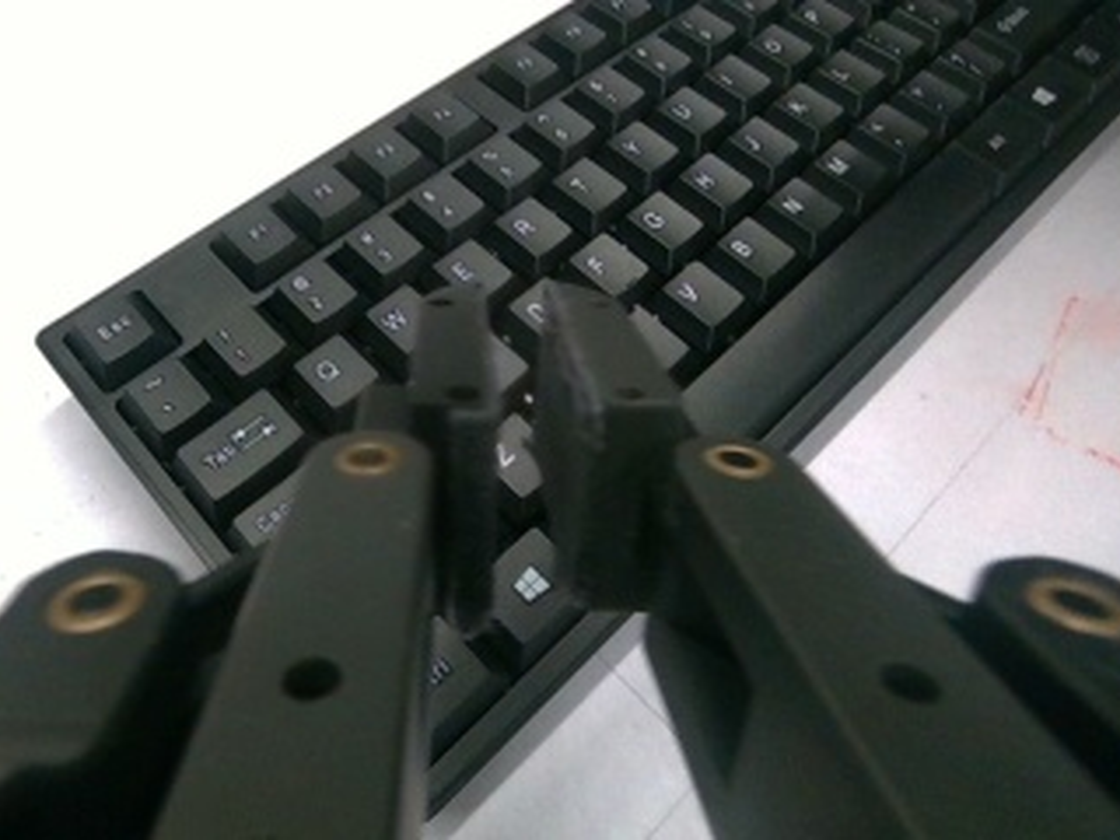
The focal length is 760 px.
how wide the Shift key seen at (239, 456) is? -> Around 1.6 cm.
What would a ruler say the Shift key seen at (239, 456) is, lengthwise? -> Around 2.4 cm.
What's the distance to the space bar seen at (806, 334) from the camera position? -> Around 16.2 cm.
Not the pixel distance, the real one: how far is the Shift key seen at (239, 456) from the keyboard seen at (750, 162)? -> Around 13.8 cm.
